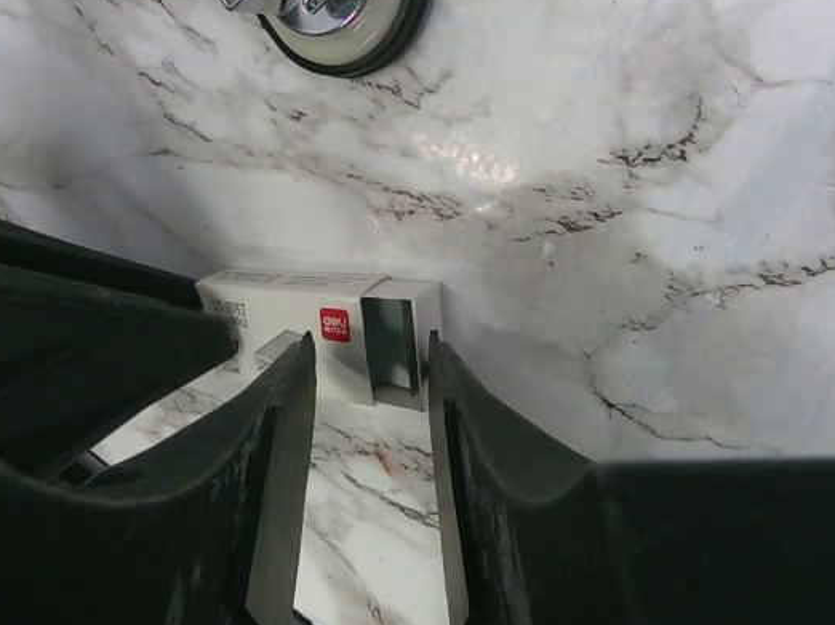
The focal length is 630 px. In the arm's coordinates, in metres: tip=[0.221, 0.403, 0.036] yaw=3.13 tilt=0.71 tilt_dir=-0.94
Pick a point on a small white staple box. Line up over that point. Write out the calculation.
Small white staple box: at (371, 323)
Going straight down, the gripper lands at: (379, 350)
Error right in the image ≈ -0.002 m
Error up in the image ≈ 0.007 m
Image right, in the arm's axes = (cos(yaw), sin(yaw)) = (cos(3.13), sin(3.13)) = (-1.000, 0.012)
Image up, in the arm's axes = (-sin(yaw), cos(yaw)) = (-0.012, -1.000)
Move = error right · image right + error up · image up = -0.002 · (-1.000, 0.012) + 0.007 · (-0.012, -1.000) = (0.002, -0.007) m
New position = tip + move = (0.221, 0.403) + (0.002, -0.007) = (0.223, 0.396) m
Length of the move = √(0.002² + (-0.007)²) = 0.007 m
Already lined up (within 0.02 m)? 0.007 < 0.02, so yes
